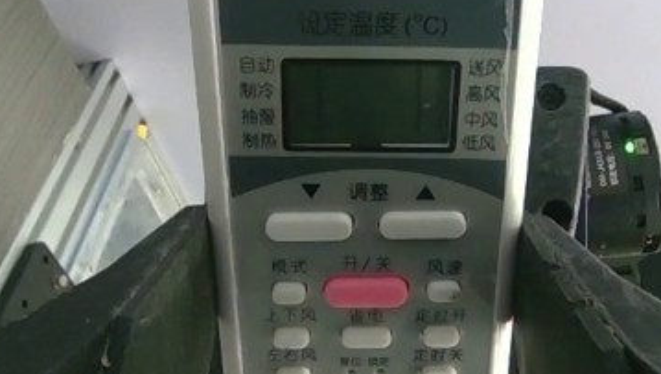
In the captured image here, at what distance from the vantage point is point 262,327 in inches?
5.60

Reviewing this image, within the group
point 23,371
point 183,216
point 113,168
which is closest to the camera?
point 23,371

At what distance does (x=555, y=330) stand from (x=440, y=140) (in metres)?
0.04

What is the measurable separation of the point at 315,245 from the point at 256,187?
1.4 cm

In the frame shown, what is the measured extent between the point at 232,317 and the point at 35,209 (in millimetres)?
512

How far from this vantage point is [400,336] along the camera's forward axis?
142mm

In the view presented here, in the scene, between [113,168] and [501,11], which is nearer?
[501,11]

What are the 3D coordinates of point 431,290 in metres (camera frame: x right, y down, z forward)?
(0.018, 0.017, 0.137)

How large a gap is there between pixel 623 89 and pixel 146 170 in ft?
1.50

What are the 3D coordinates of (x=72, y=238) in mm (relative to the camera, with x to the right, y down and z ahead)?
(-204, 40, 649)

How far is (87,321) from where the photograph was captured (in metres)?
0.09

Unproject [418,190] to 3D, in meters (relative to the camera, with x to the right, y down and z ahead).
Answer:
(0.015, 0.000, 0.129)

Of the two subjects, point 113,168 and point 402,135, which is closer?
point 402,135

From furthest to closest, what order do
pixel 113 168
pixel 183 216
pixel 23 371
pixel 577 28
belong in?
pixel 113 168 → pixel 577 28 → pixel 183 216 → pixel 23 371

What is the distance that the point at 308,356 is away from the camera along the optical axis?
0.14 meters

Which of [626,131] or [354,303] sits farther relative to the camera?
[626,131]

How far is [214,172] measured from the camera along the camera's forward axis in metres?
0.13

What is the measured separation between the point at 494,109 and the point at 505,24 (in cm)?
1.4

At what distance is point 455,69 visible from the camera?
0.12m

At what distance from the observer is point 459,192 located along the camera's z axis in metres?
0.13

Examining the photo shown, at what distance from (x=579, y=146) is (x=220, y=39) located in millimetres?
120

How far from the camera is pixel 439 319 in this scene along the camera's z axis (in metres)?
0.14

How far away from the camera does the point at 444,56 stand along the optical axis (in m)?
0.12
